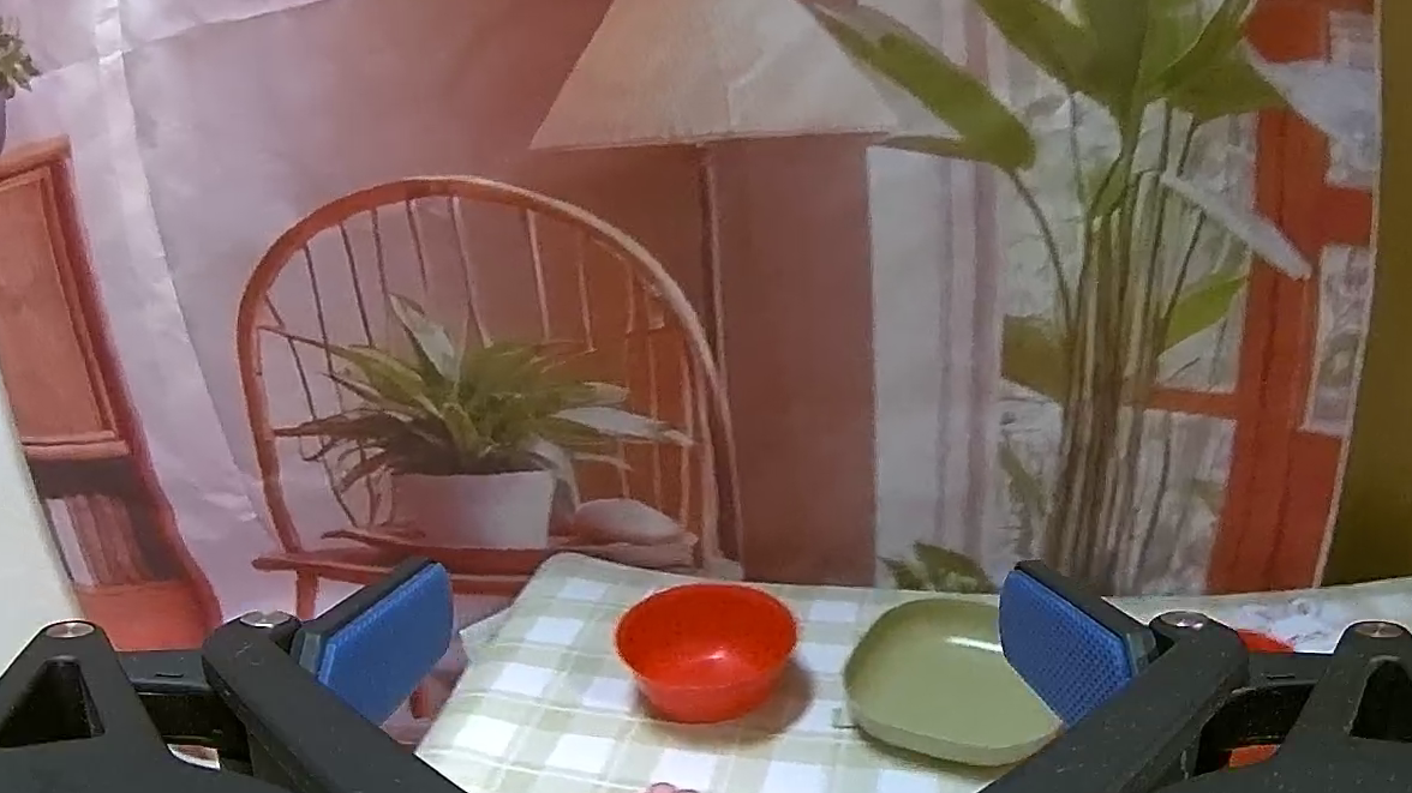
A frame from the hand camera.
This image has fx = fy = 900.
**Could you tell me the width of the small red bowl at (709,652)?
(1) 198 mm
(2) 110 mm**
2

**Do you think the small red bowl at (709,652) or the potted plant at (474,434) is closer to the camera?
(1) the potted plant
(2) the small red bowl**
2

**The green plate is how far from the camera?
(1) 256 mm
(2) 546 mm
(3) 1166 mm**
2

